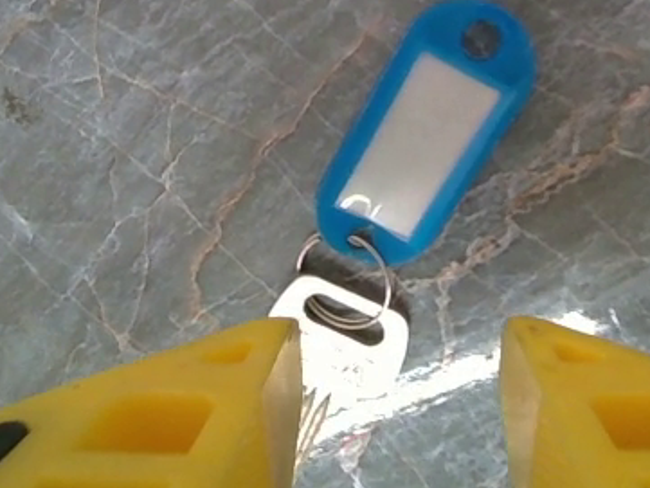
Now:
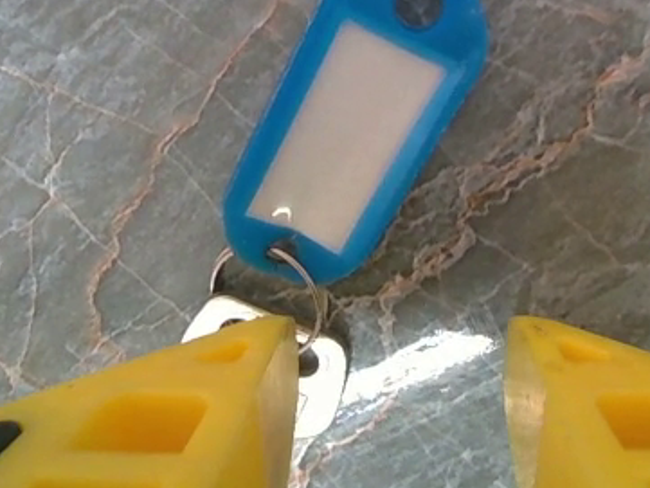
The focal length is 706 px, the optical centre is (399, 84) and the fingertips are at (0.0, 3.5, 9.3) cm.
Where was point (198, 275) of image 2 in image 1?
[286, 258]
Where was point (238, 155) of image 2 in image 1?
[328, 159]
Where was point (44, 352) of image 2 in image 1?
[150, 321]
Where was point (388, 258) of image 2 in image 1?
[446, 247]
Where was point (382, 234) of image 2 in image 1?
[442, 227]
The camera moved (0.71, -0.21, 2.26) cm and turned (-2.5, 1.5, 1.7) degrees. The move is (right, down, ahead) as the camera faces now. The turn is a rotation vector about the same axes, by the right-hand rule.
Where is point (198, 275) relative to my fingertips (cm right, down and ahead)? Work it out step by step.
In image 1: (286, 258)
Lens distortion: small
Without the rotation = (286, 258) rotated by (2.5, -1.5, -1.7) degrees = (273, 230)
Shift in x = 273 − 198 = 75 px
Pixels from centre = 273 − 399 = -126 px
Depth = (focal length × move right − pixels from centre × move ahead) / shift = (706 × 0.71 − (-126) × 2.26) / 75 = (501.26 − (-284.76)) / 75 = 786.02 / 75 = 10.5 cm
Right of the camera = (x − centre x) × depth / focal length = (198 − 399) × 10.5 / 706 = -3.0 cm
Down from the camera = (y − centre y) × depth / focal length = (275 − 84) × 10.5 / 706 = 2.8 cm
From the fingertips = (right, down, depth) − fingertips = (-3.0, 2.8, 10.5) − (0.0, 3.5, 9.3) = (-3.0, -0.7, 1.2) cm
Between the fingers? maybe
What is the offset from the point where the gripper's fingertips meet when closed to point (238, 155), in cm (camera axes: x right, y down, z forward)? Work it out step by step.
In image 1: (328, 159)
Lens distortion: small
Without the rotation = (328, 159) rotated by (2.5, -1.5, -1.7) degrees = (311, 130)
Shift in x = 311 − 238 = 73 px
Pixels from centre = 311 − 399 = -88 px
Depth = (focal length × move right − pixels from centre × move ahead) / shift = (706 × 0.71 − (-88) × 2.26) / 73 = (501.26 − (-198.88)) / 73 = 700.14 / 73 = 9.6 cm
Right of the camera = (x − centre x) × depth / focal length = (238 − 399) × 9.6 / 706 = -2.2 cm
Down from the camera = (y − centre y) × depth / focal length = (155 − 84) × 9.6 / 706 = 1.0 cm
From the fingertips = (right, down, depth) − fingertips = (-2.2, 1.0, 9.6) − (0.0, 3.5, 9.3) = (-2.2, -2.5, 0.3) cm
Between the fingers? no
